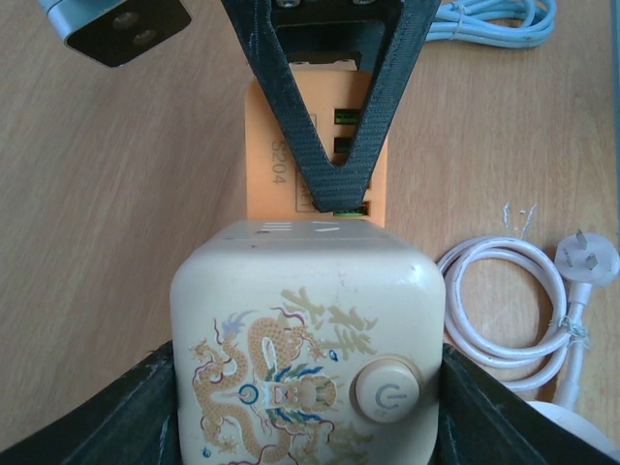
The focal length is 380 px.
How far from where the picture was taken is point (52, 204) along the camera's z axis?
29.3 cm

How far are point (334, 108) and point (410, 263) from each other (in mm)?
68

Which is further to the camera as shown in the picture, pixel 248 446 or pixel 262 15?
pixel 262 15

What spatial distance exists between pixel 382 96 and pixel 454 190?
20.7 cm

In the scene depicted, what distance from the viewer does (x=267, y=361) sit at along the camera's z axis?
7.4 cm

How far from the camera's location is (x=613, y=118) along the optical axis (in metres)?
0.321

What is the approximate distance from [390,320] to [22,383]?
0.935ft

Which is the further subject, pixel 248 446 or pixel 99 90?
pixel 99 90

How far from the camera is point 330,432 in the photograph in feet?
0.249

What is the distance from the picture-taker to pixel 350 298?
7.3 centimetres

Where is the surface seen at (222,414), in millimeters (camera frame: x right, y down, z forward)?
(-17, 37, 75)

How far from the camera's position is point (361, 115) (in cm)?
11.7

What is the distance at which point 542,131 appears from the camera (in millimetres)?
317

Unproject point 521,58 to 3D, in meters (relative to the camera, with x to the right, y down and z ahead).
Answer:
(0.195, -0.155, 0.341)

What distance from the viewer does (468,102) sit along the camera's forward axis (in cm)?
32.5

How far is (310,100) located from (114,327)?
0.224m

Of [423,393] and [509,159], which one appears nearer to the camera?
[423,393]

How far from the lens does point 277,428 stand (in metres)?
0.075

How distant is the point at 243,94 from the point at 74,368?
245mm

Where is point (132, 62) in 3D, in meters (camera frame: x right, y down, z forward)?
(-0.156, -0.149, 0.336)

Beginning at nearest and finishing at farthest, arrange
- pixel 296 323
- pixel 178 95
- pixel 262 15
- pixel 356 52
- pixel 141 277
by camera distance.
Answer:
1. pixel 296 323
2. pixel 262 15
3. pixel 356 52
4. pixel 141 277
5. pixel 178 95

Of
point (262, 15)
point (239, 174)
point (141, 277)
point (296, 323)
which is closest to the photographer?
point (296, 323)

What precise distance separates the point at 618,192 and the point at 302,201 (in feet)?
0.993
